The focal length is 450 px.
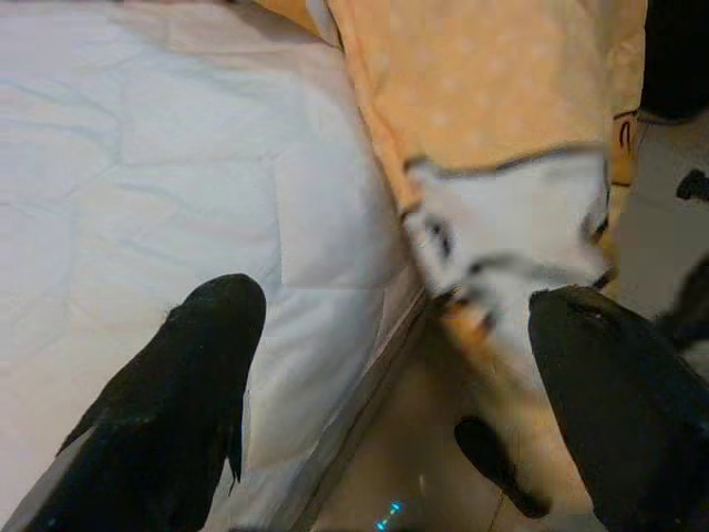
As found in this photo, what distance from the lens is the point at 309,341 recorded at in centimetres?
28.7

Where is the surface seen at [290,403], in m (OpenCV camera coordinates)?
(-0.042, 0.085, 0.283)

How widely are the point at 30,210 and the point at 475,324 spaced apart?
264mm

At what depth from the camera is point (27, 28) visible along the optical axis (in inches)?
12.96

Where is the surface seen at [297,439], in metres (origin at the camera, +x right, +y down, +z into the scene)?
(-0.040, 0.113, 0.297)

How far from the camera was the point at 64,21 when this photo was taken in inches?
13.17

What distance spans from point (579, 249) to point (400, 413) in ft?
2.177

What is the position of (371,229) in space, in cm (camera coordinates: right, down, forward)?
(1.0, -2.6, 31.7)

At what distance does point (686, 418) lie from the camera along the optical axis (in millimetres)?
59

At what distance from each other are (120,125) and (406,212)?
0.196m

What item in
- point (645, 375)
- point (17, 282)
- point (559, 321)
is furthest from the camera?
point (17, 282)

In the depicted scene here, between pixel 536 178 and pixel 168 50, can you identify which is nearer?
pixel 536 178

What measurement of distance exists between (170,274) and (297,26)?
21.7 cm

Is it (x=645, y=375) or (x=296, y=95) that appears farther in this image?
(x=296, y=95)

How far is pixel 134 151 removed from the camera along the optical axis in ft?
0.940

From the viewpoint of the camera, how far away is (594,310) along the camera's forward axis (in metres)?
0.083

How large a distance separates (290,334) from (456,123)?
17.3 centimetres

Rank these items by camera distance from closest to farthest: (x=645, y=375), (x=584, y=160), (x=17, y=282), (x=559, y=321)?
(x=645, y=375) → (x=559, y=321) → (x=17, y=282) → (x=584, y=160)

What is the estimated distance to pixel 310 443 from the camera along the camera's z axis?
0.313 metres

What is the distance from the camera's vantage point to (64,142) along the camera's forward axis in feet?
0.939

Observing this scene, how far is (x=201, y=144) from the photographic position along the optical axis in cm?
29.2

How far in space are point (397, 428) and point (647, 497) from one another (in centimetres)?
83.5
